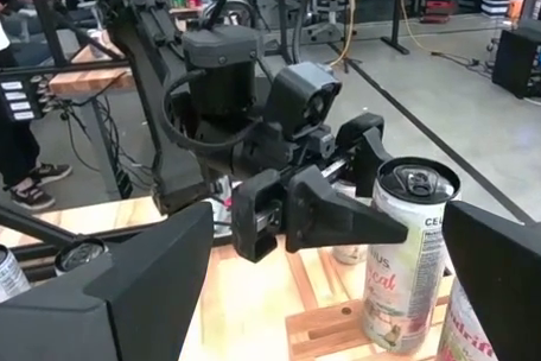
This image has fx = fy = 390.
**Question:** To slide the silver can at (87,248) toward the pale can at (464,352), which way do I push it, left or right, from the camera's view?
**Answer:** Right.

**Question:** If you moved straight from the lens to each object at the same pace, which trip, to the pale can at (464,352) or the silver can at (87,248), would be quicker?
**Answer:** The pale can.

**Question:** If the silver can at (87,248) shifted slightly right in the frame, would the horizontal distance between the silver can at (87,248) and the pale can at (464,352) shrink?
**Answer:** Yes.

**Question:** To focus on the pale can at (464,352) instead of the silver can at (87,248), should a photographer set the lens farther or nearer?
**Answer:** Nearer.

